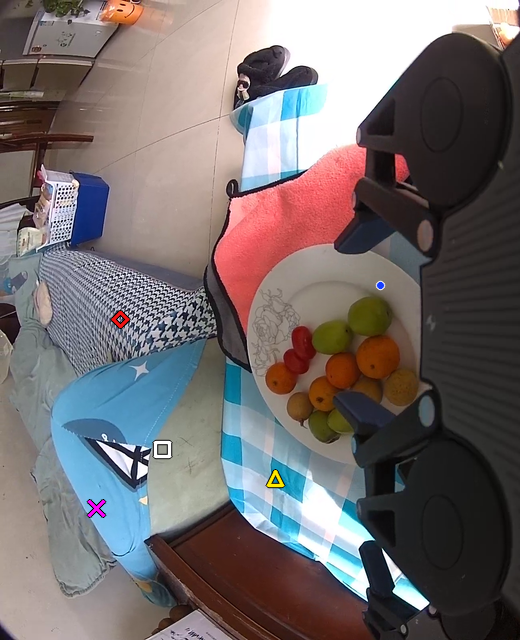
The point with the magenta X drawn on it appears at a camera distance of 0.28 m.
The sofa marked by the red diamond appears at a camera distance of 0.53 m.
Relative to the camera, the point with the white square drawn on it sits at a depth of 0.35 m.
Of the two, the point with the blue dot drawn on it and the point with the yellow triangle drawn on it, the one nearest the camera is the point with the blue dot drawn on it.
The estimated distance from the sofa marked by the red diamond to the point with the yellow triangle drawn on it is 0.40 m.
